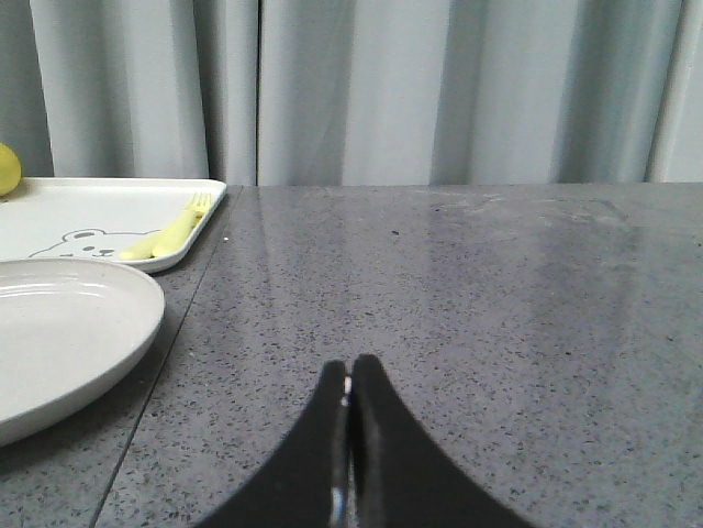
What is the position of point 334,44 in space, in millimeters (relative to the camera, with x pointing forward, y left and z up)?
(666, 17, 253)

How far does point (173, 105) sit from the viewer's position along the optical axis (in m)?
0.663

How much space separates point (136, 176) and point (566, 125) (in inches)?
22.48

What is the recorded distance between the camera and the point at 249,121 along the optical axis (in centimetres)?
67.7

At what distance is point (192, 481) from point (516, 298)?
26.3 cm

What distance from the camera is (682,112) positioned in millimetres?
702

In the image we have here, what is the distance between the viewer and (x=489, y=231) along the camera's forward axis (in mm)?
543

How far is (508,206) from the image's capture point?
626 millimetres

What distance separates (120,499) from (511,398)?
0.192 m

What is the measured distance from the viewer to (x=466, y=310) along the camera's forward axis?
1.251 feet

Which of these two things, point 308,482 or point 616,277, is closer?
point 308,482

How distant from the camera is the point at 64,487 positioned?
229mm

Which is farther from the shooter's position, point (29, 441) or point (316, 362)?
point (316, 362)

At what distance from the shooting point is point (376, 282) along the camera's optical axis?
0.425 meters

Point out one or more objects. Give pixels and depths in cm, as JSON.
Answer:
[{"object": "tray", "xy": [99, 216], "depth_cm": 55.9}, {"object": "plate", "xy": [54, 330], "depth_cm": 34.7}]

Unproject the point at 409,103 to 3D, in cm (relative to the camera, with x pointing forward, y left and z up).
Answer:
(69.2, -7.8, 18.8)

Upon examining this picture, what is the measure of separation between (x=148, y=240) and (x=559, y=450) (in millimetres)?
368

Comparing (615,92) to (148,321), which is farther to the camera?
(615,92)
